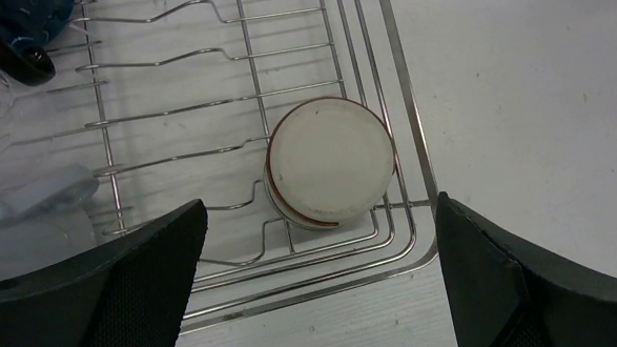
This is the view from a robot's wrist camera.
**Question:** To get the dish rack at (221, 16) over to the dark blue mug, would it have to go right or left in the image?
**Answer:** left

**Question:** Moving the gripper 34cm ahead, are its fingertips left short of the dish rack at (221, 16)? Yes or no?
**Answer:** no

